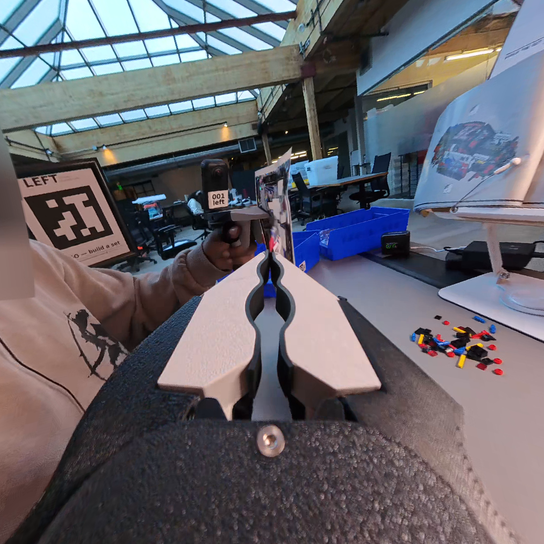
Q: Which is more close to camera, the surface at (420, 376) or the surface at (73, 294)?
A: Looks like the surface at (420, 376).
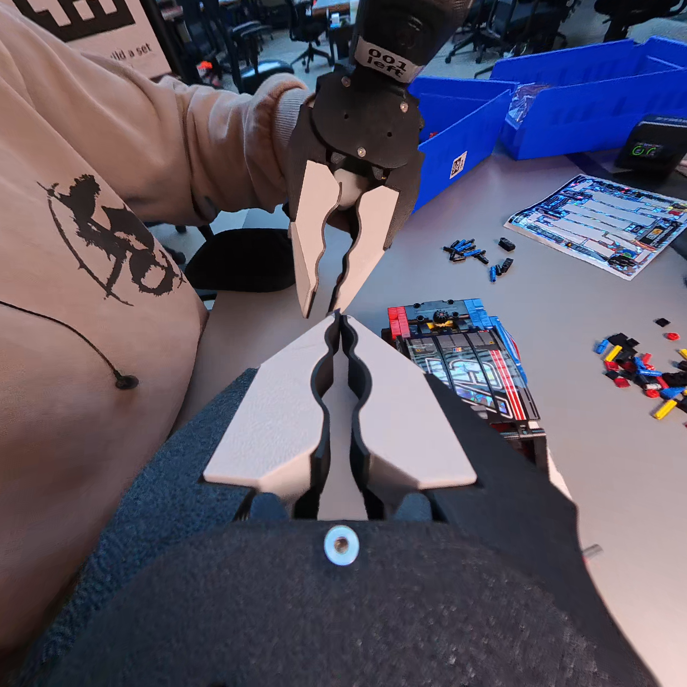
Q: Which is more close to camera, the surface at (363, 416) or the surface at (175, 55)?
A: Looks like the surface at (363, 416).
